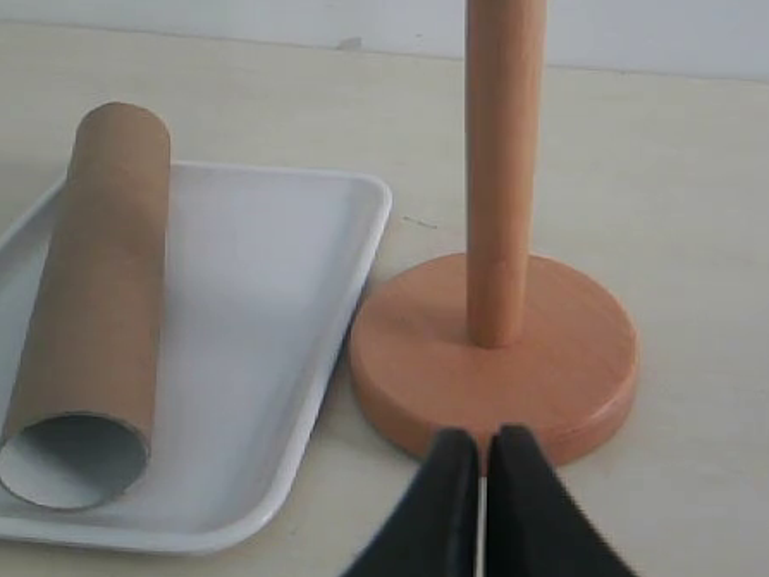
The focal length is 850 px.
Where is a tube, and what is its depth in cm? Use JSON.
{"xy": [88, 300], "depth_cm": 35.3}
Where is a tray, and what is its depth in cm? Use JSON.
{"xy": [270, 317], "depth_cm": 41.6}
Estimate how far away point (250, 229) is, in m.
0.480
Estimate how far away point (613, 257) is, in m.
0.462
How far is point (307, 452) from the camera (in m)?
0.347
